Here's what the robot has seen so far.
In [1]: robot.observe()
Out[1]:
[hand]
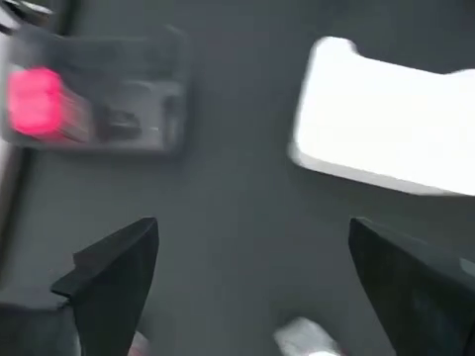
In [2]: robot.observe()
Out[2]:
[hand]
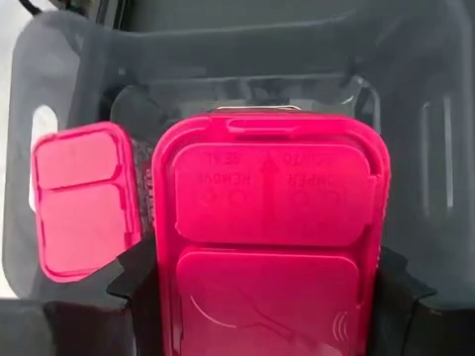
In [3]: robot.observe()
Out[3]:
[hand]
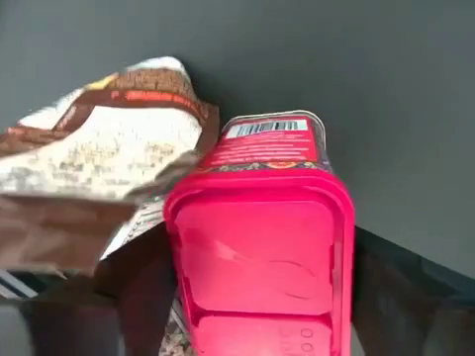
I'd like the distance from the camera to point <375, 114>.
14.1cm
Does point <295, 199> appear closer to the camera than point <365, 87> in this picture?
yep
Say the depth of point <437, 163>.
14.5cm
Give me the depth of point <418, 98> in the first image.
36.3cm
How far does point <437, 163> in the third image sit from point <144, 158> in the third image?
12.8cm
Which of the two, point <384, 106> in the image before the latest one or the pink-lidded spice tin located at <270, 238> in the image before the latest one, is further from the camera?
point <384, 106> in the image before the latest one
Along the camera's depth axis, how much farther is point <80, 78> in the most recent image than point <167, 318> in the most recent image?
6.4cm
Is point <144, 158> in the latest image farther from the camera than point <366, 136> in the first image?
nope
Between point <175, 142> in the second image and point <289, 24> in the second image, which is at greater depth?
point <289, 24> in the second image
